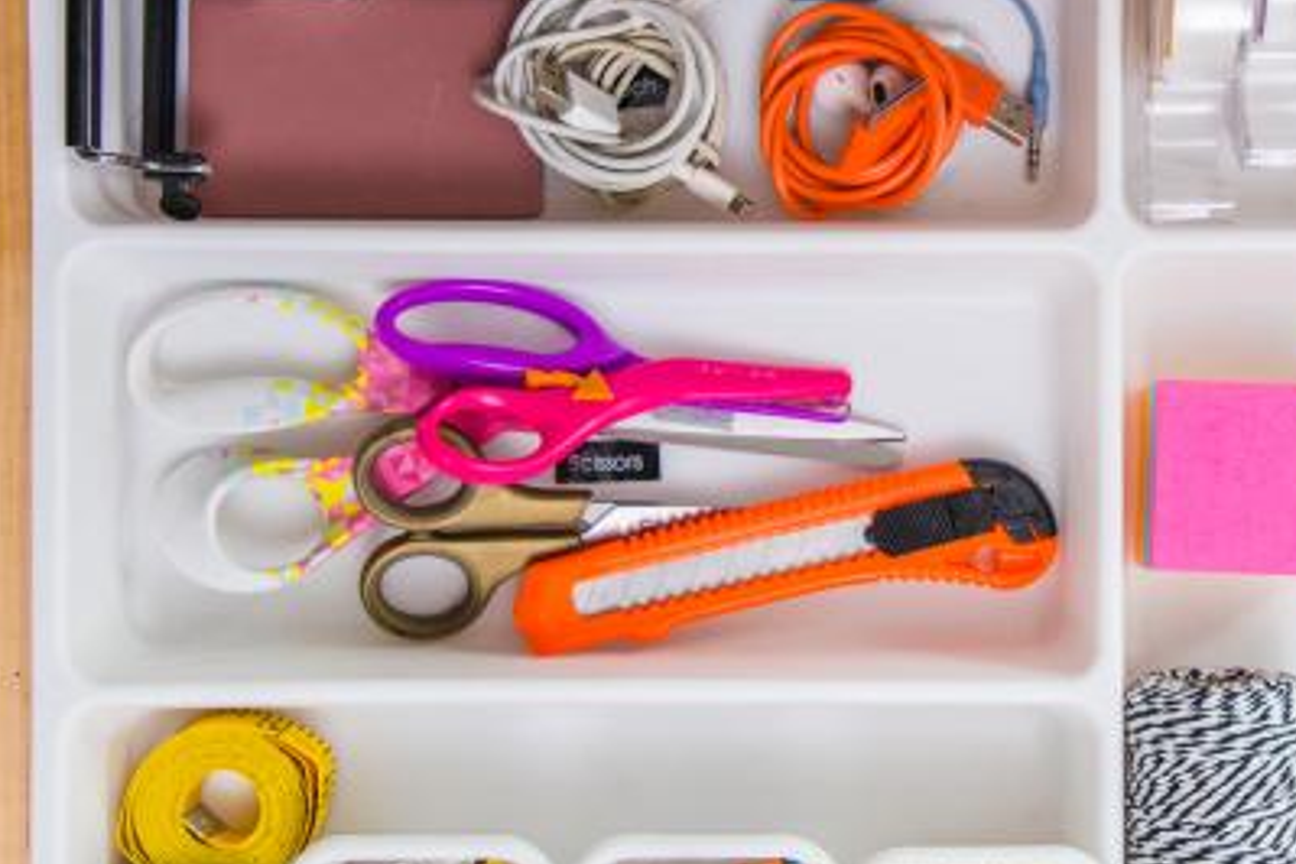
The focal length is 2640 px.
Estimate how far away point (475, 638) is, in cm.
74.2
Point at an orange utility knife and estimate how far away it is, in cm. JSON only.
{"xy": [794, 553], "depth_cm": 72.5}
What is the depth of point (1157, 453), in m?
0.727
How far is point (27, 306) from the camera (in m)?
0.704
